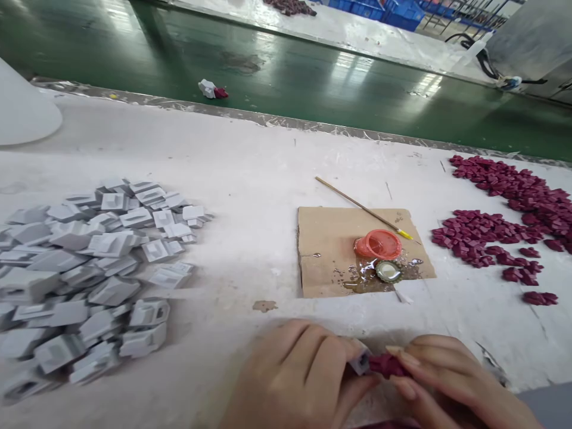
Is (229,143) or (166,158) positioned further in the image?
(229,143)

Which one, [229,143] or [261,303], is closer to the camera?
[261,303]

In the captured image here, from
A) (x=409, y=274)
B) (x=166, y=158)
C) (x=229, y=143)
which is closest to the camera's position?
(x=409, y=274)

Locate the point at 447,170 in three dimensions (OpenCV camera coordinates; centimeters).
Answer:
(27.3, -9.9, 29.1)

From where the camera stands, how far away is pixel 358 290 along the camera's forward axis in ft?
0.581

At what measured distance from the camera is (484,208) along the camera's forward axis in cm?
26.2

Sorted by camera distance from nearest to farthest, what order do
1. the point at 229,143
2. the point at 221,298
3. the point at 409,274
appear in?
the point at 221,298 → the point at 409,274 → the point at 229,143

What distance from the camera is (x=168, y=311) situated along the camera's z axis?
0.153 m

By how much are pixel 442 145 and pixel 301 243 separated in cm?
36.9

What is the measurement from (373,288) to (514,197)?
0.334m

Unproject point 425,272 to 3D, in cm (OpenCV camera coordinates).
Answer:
(15.5, 8.5, 19.2)

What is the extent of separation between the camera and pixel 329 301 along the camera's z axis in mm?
174

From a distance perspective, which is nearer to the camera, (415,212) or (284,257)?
(284,257)

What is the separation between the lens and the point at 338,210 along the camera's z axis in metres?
0.217

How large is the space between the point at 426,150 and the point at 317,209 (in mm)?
268

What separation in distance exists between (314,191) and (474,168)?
0.966 feet

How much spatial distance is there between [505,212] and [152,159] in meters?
0.506

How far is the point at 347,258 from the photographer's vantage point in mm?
191

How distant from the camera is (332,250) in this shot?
0.631 ft

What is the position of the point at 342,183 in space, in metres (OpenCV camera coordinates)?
(0.078, -0.056, 0.246)

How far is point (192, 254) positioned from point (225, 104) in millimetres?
293

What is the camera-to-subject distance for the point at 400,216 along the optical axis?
22.5cm

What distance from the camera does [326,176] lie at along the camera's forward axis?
9.74 inches
